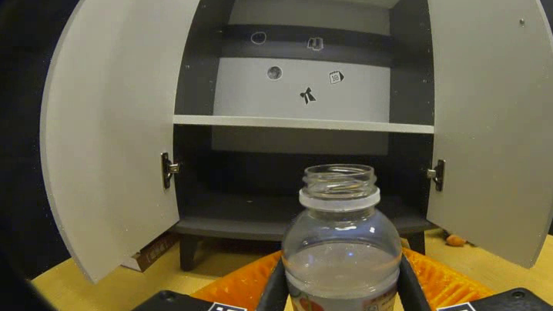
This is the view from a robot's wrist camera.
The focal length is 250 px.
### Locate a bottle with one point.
(x=341, y=277)

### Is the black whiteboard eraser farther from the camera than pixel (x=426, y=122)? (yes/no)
can't see any black whiteboard eraser

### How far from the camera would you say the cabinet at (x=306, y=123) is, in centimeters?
38.2 cm

